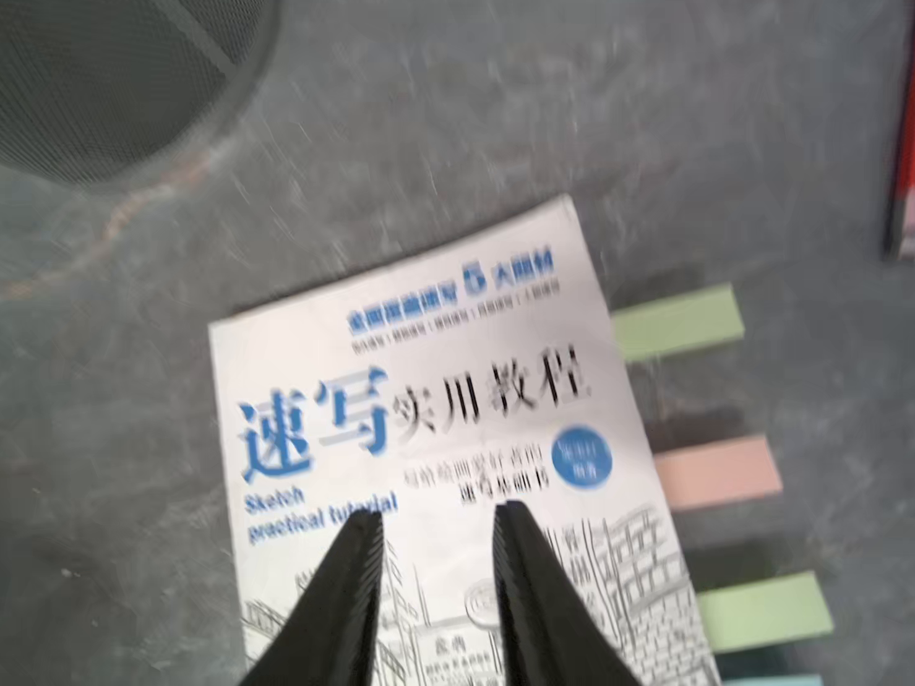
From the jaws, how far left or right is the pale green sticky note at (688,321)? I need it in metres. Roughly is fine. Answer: right 0.10 m
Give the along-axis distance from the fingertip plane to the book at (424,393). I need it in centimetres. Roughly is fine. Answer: 9 cm
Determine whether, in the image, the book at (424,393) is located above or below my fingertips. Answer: above
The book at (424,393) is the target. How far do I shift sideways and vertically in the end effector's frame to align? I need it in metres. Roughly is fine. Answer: left 0.01 m / down 0.03 m
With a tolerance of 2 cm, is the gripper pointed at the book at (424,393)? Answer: no
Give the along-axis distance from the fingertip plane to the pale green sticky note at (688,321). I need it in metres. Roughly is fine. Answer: 0.09 m
